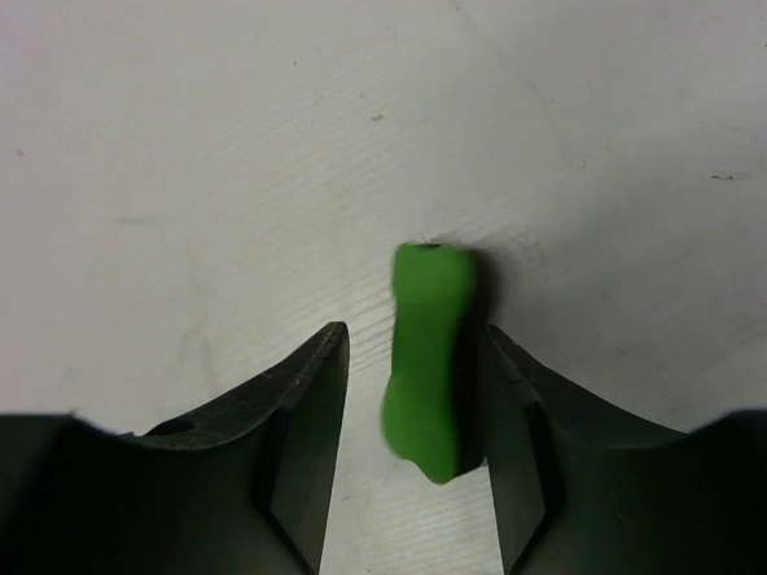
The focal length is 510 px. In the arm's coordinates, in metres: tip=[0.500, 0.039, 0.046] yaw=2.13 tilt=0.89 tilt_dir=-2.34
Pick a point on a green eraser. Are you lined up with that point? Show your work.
Green eraser: pixel (433, 277)
Going straight down, the gripper lands at: (401, 326)
Gap right in the image ≈ 0.012 m
Gap up in the image ≈ 0.015 m
Image right, in the arm's axes = (cos(yaw), sin(yaw)) = (cos(2.13), sin(2.13)) = (-0.531, 0.848)
Image up, in the arm's axes = (-sin(yaw), cos(yaw)) = (-0.848, -0.531)
Move = gap right · image right + gap up · image up = 0.012 · (-0.531, 0.848) + 0.015 · (-0.848, -0.531) = (-0.019, 0.002) m
Target = tip + move = (0.500, 0.039) + (-0.019, 0.002) = (0.481, 0.041) m
Distance to move = √((-0.019)² + 0.002²) = 0.019 m
Lined up (within 0.02 m)? 0.019 < 0.02, so yes
